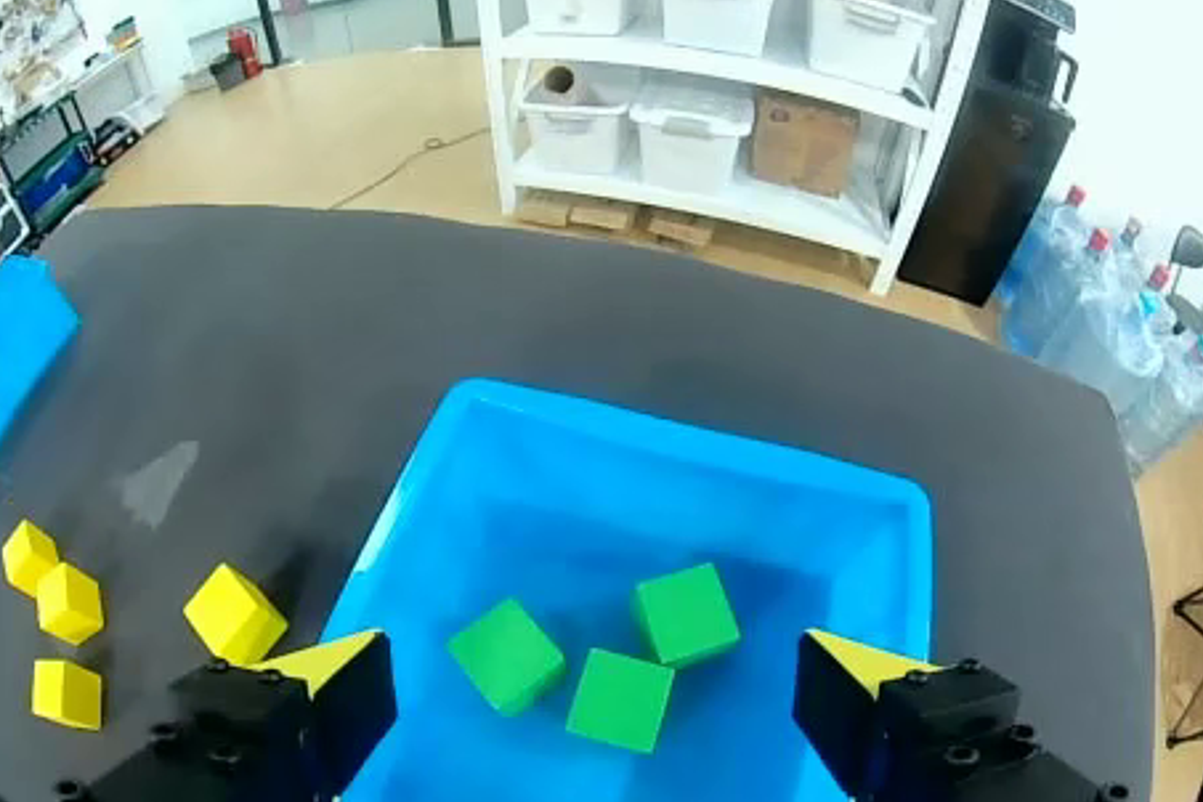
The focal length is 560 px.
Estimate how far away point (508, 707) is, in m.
0.176
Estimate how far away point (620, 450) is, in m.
0.184
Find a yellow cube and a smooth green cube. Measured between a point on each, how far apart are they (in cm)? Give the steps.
Yellow cube: pixel (235, 620), depth ≈ 18.0 cm
Smooth green cube: pixel (683, 609), depth ≈ 18.3 cm
Difference across the image ≈ 17.6 cm
Depth difference = 18.3 - 18.0 = 0.3 cm
Straight-line distance = √(difference across the image² + depth difference²) = √(17.6² + 0.3²) = 17.6 cm
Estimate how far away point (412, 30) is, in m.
2.474
